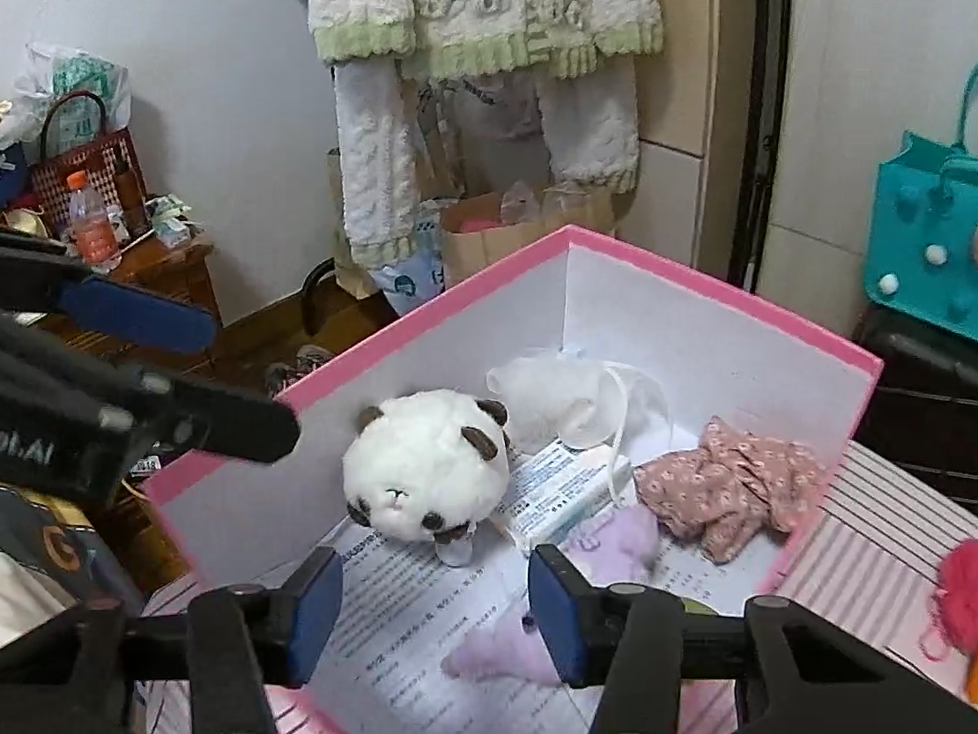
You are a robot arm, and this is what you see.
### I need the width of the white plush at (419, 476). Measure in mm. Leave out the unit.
77

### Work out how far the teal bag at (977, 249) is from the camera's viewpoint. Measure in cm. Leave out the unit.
55.4

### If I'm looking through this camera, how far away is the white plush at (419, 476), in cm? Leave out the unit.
29.2

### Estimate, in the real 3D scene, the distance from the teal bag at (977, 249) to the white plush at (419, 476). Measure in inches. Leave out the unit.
28.8

